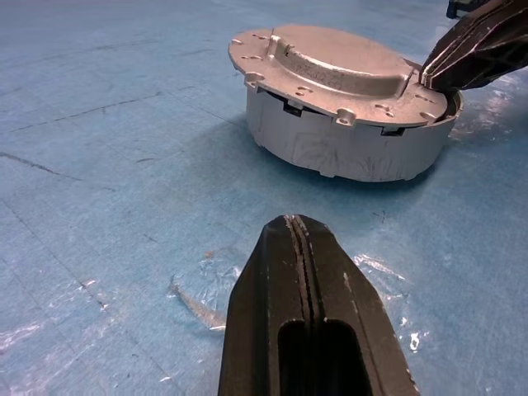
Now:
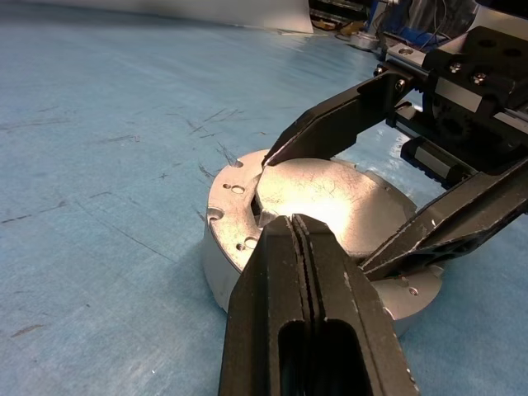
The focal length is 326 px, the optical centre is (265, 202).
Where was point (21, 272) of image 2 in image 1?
[136, 131]
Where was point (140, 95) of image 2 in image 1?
[213, 19]
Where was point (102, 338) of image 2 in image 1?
[194, 168]
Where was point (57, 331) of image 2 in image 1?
[164, 162]
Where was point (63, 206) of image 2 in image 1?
[160, 95]
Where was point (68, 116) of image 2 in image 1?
[156, 38]
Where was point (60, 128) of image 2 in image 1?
[151, 46]
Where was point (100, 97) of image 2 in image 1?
[180, 23]
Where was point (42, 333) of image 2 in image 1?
[154, 163]
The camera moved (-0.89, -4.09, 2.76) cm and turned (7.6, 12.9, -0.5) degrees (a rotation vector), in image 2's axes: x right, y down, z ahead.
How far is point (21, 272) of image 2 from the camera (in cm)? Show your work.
In image 1: (136, 131)
Lens distortion: too large to triangulate
Depth: about 11.5 cm
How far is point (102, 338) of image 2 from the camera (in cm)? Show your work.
In image 1: (194, 168)
Lens distortion: small
Corrected for the turn = (194, 168) rotated by (-7.6, -12.9, 0.5) degrees = (112, 210)
Disparity in y = 210 - 338 = -128 px
Pixels from centre = 210 - 202 = 8 px
Depth = (focal length * move down - pixels from centre * move ahead) / disparity = (326 * (-4.09) - 8 * 2.76) / (-128) = (-1333.34 - 22.08) / (-128) = -1355.42 / (-128) = 10.6 cm
